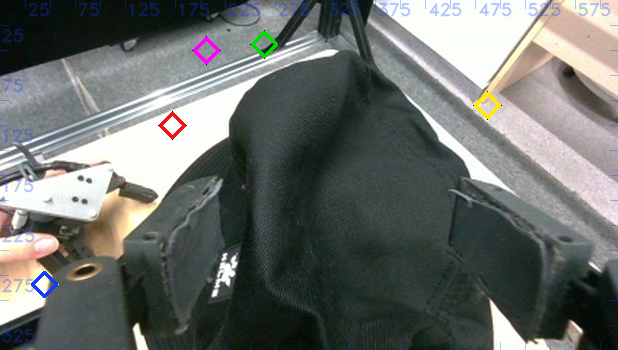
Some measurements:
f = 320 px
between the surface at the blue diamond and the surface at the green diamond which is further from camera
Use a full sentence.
Of the surface at the blue diamond and the surface at the green diamond, the one farther from the camera is the surface at the green diamond.
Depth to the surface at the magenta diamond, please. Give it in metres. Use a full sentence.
Seen from the camera, the surface at the magenta diamond lies at a depth of 1.49m.
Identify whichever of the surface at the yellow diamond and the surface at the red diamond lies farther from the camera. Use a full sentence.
Depth comparison of the surface at the yellow diamond and the surface at the red diamond: the farther is the surface at the yellow diamond.
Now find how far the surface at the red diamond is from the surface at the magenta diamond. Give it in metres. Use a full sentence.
Measured point to point, the surface at the magenta diamond and the surface at the red diamond are 1.16m apart.
